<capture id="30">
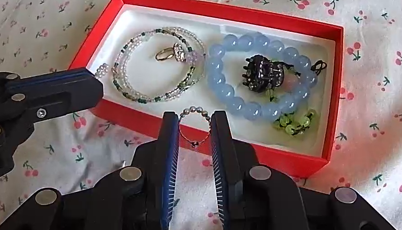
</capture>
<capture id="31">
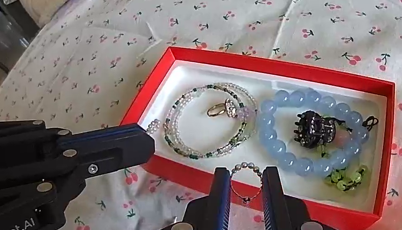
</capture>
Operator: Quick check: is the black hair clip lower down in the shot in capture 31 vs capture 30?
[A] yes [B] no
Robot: A
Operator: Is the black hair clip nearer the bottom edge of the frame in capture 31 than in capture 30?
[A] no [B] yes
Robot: B
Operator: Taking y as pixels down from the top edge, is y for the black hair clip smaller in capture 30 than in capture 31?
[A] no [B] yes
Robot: B
